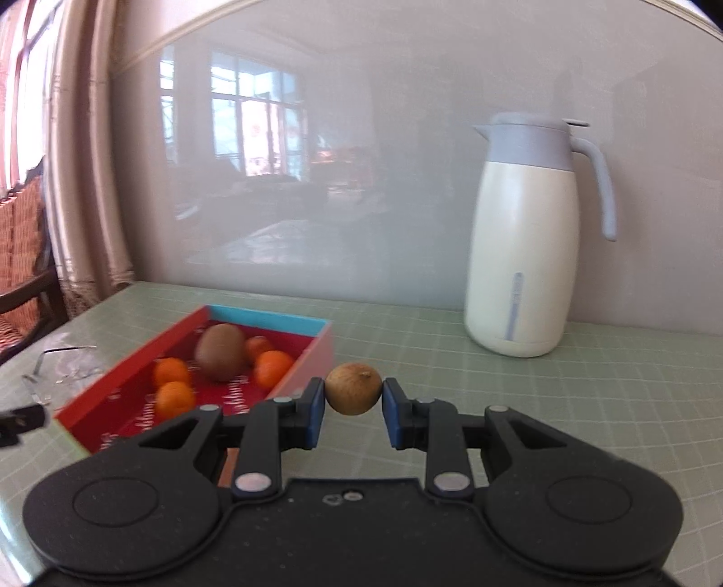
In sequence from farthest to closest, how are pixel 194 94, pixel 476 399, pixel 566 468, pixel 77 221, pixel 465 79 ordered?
pixel 77 221, pixel 194 94, pixel 465 79, pixel 476 399, pixel 566 468

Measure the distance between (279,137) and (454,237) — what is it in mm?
308

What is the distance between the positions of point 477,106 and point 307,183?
274 millimetres

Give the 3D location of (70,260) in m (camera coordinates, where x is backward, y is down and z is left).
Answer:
(-0.554, -0.107, 0.645)

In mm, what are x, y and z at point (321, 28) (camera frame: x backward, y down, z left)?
(-372, -418, 50)

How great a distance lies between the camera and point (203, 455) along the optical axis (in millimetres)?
68

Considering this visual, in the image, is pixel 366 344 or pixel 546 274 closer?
pixel 546 274

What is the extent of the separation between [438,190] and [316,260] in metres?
0.22

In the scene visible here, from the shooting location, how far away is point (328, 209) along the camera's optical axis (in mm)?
495

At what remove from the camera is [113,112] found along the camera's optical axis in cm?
55.3

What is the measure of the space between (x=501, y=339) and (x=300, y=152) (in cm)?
38.6

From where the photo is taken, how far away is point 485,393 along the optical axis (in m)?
0.30

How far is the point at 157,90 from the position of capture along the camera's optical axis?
1.631 ft

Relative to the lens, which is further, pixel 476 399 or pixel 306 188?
pixel 306 188

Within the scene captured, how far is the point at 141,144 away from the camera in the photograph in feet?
1.85

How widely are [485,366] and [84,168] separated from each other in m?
0.86

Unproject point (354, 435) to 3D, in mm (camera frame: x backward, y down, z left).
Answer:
(-266, 105, 0)

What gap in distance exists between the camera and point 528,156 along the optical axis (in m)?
0.27

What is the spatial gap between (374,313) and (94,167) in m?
0.68

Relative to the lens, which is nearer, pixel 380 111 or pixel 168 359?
pixel 168 359

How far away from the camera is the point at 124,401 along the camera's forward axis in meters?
0.26

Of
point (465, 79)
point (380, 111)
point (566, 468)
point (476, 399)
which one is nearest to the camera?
point (566, 468)

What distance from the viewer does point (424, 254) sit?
0.47 m
